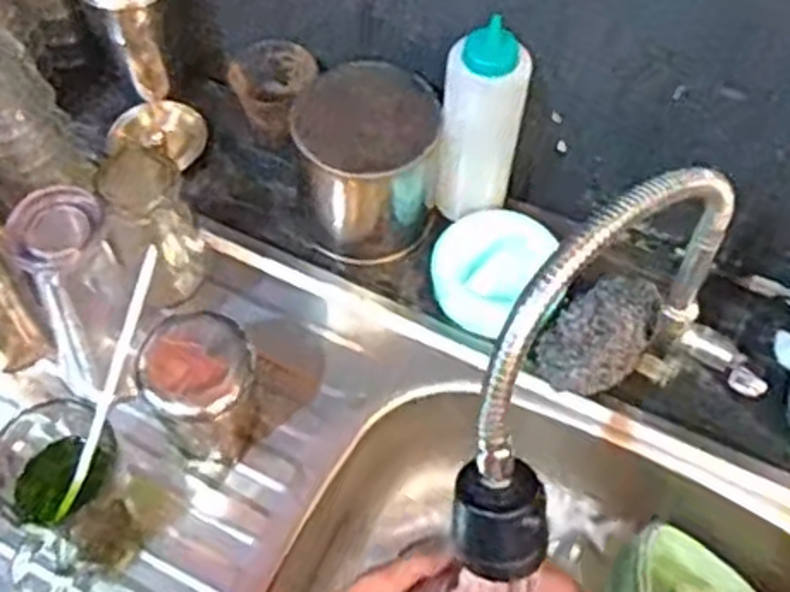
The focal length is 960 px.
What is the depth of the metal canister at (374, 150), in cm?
77.5
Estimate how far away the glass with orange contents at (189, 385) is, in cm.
65.0
